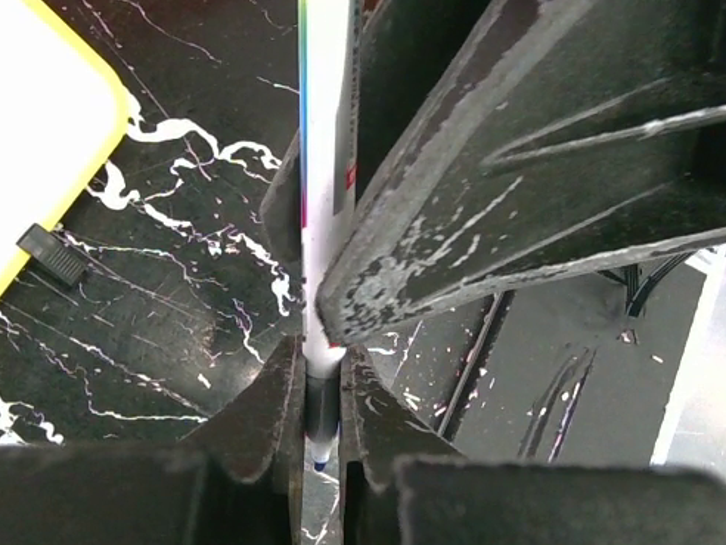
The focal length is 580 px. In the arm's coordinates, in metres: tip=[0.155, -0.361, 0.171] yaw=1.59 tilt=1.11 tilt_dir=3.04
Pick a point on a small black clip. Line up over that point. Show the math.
Small black clip: pixel (53, 254)
Spot straight below the gripper: (320, 351)
Offset right in the picture ≈ -0.096 m
Offset up in the picture ≈ 0.052 m
Picture right, in the arm's axes = (cos(yaw), sin(yaw)) = (cos(1.59), sin(1.59)) = (-0.019, 1.000)
Picture up, in the arm's axes = (-sin(yaw), cos(yaw)) = (-1.000, -0.019)
Move = offset right · picture right + offset up · picture up = -0.096 · (-0.019, 1.000) + 0.052 · (-1.000, -0.019) = (-0.050, -0.097) m
Goal = tip + move = (0.155, -0.361) + (-0.050, -0.097) = (0.105, -0.458) m
Length of the move = √((-0.050)² + (-0.097)²) = 0.109 m
Lined up already (within 0.02 m)? 0.109 ≥ 0.02, so no
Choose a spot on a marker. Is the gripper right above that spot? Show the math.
Marker: pixel (326, 139)
Spot straight below the gripper: (320, 351)
Offset right in the picture ≈ -0.011 m
Offset up in the picture ≈ 0.030 m
Picture right, in the arm's axes = (cos(yaw), sin(yaw)) = (cos(1.59), sin(1.59)) = (-0.019, 1.000)
Picture up, in the arm's axes = (-sin(yaw), cos(yaw)) = (-1.000, -0.019)
Move = offset right · picture right + offset up · picture up = -0.011 · (-0.019, 1.000) + 0.030 · (-1.000, -0.019) = (-0.030, -0.012) m
Goal = tip + move = (0.155, -0.361) + (-0.030, -0.012) = (0.125, -0.373) m
Length of the move = √((-0.030)² + (-0.012)²) = 0.032 m
Lined up (within 0.02 m)? 0.032 ≥ 0.02, so no
